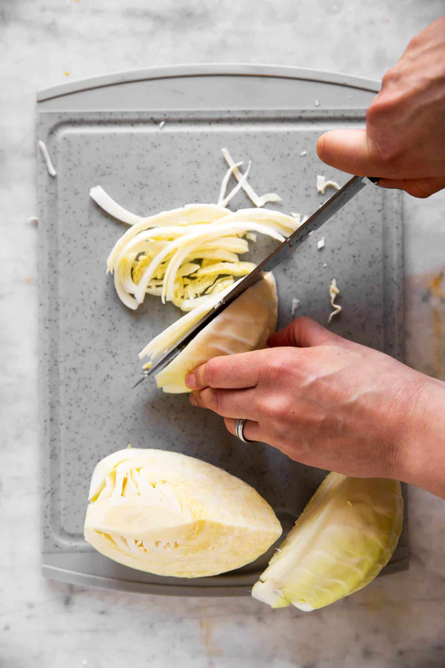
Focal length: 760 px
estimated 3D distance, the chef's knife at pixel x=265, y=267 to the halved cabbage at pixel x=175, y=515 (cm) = 17.4
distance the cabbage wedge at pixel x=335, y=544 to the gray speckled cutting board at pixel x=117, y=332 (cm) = 21.3
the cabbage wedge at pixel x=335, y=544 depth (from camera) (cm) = 51.1
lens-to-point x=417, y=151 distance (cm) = 44.7
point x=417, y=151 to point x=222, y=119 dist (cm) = 16.5
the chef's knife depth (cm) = 51.0
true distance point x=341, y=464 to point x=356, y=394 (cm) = 4.9
